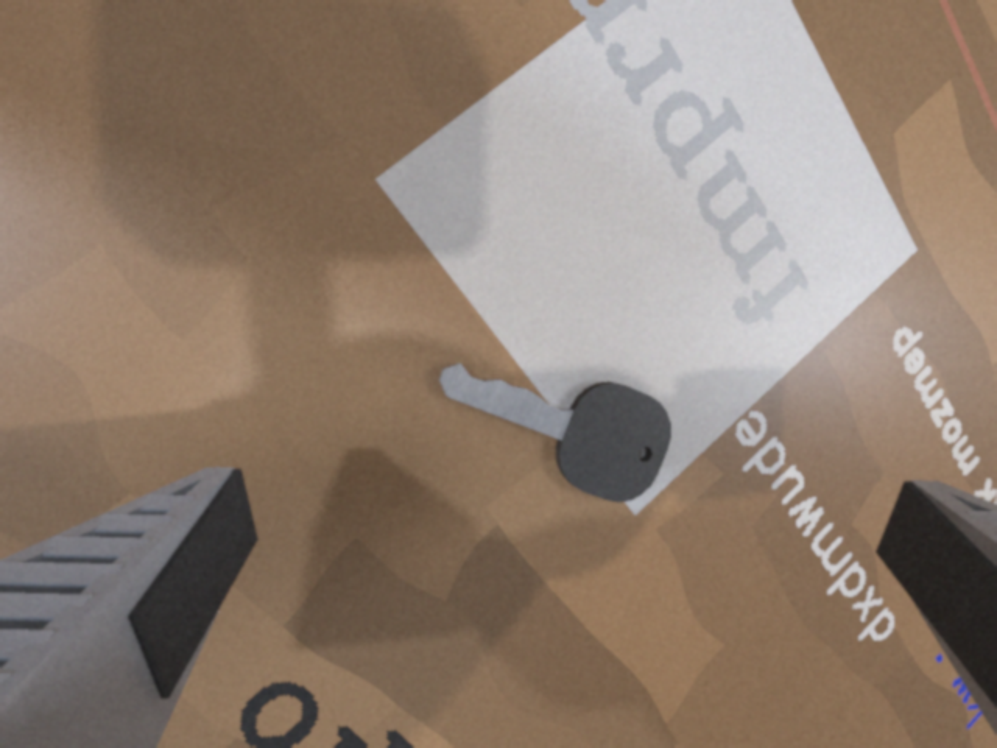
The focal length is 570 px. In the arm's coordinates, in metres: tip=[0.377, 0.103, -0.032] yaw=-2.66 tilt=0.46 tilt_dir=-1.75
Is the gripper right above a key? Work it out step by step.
Key: at (583, 430)
Spot straight below the gripper: (496, 450)
Error right in the image ≈ 0.021 m
Error up in the image ≈ 0.005 m
Image right, in the arm's axes = (cos(yaw), sin(yaw)) = (cos(-2.66), sin(-2.66)) = (-0.886, -0.463)
Image up, in the arm's axes = (-sin(yaw), cos(yaw)) = (0.463, -0.886)
Move = error right × image right + error up × image up = 0.021 × (-0.886, -0.463) + 0.005 × (0.463, -0.886) = (-0.016, -0.014) m
Target = tip + move = (0.377, 0.103) + (-0.016, -0.014) = (0.361, 0.089) m
Distance to move = √((-0.016)² + (-0.014)²) = 0.021 m
Lined up (within 0.02 m)? 0.021 ≥ 0.02, so no
